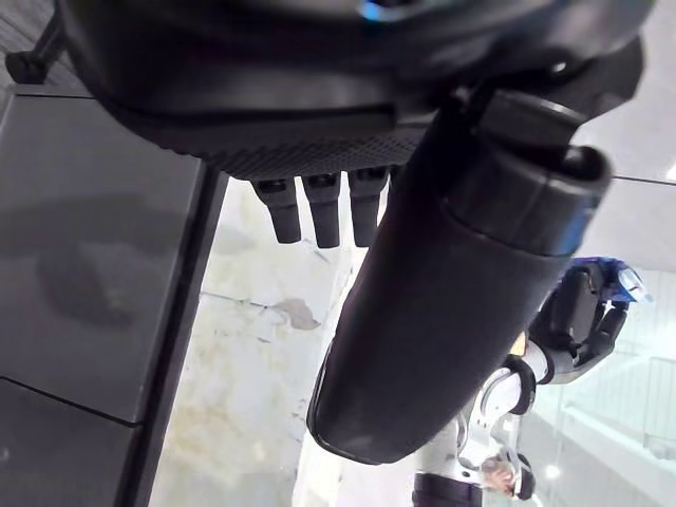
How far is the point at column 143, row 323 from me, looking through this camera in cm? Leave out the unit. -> 34.9
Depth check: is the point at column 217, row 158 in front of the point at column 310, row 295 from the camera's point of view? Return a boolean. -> true
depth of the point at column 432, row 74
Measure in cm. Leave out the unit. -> 4.3
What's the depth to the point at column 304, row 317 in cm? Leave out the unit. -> 32.4
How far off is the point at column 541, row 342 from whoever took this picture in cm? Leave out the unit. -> 36.3
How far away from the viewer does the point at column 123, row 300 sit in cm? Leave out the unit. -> 35.7
